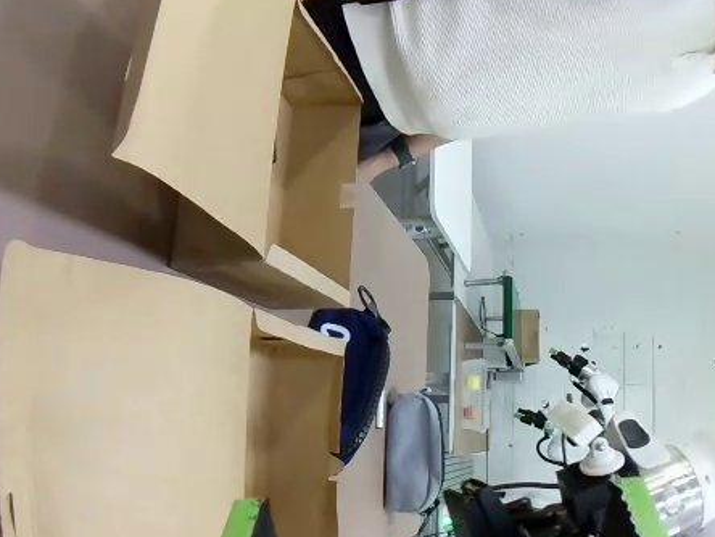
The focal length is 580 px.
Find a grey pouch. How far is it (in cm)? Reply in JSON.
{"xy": [414, 462], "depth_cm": 99.8}
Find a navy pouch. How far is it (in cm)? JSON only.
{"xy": [364, 328], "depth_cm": 73.8}
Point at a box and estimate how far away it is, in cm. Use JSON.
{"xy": [242, 107], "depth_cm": 35.6}
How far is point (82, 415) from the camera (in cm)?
24.7
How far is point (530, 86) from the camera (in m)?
0.76
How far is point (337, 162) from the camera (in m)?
0.61
